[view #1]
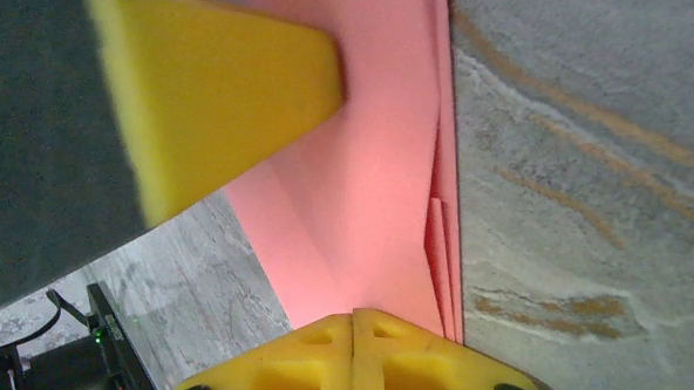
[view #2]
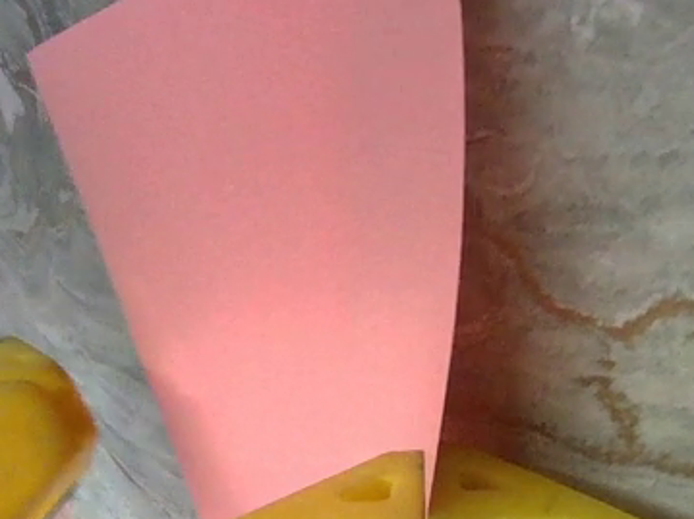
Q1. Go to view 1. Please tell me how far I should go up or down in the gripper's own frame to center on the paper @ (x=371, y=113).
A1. Up 4.5 centimeters.

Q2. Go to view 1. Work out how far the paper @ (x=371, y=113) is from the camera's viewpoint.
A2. 8.1 centimeters.

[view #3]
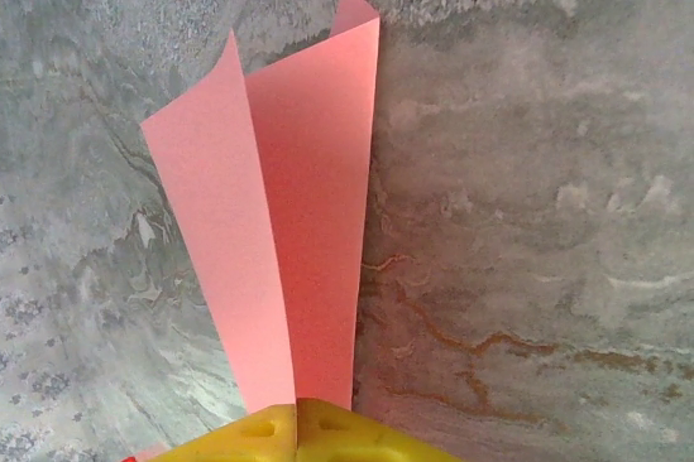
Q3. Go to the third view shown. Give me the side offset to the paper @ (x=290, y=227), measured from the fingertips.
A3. Left 0.1 centimeters.

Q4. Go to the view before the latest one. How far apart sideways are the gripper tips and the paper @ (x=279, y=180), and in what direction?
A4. Left 2.1 centimeters.

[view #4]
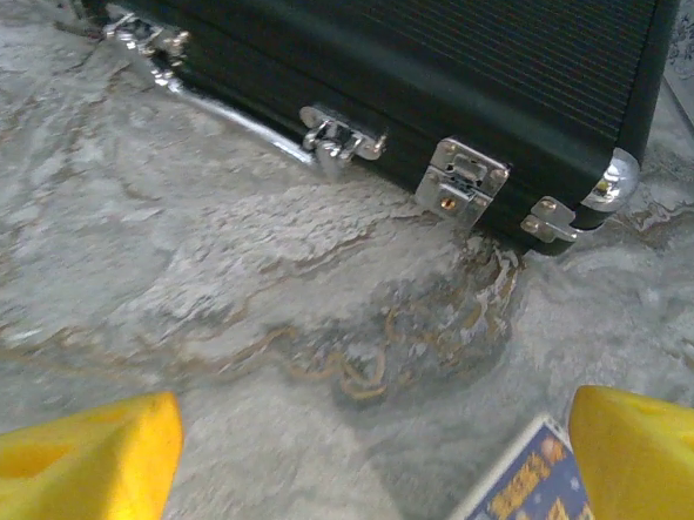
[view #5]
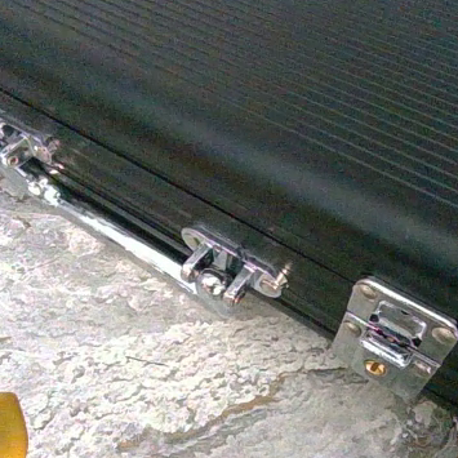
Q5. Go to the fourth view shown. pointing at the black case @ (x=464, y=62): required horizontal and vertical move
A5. Right 3.2 centimeters and up 5.9 centimeters.

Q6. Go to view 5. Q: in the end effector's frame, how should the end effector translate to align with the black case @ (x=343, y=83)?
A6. Right 2.2 centimeters and up 4.5 centimeters.

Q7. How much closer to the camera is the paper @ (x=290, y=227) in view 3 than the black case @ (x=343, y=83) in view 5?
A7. 3.4 centimeters.

